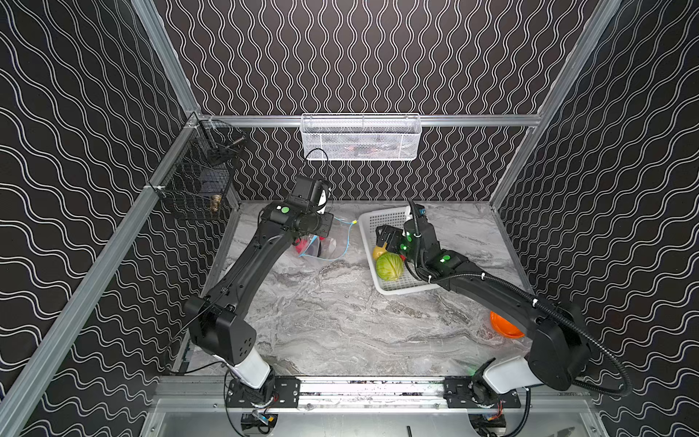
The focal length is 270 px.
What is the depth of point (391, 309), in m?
0.919
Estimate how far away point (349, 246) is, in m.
1.078
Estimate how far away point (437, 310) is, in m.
0.916
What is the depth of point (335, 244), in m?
0.937
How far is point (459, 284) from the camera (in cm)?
56.0
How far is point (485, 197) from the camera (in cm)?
125.4
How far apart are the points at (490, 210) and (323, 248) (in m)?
0.763
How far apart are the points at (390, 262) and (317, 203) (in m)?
0.397
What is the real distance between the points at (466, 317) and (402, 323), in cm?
21.6
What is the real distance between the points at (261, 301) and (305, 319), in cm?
16.6
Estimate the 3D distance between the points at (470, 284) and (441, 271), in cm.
6.6
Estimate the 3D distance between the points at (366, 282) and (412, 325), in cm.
21.1
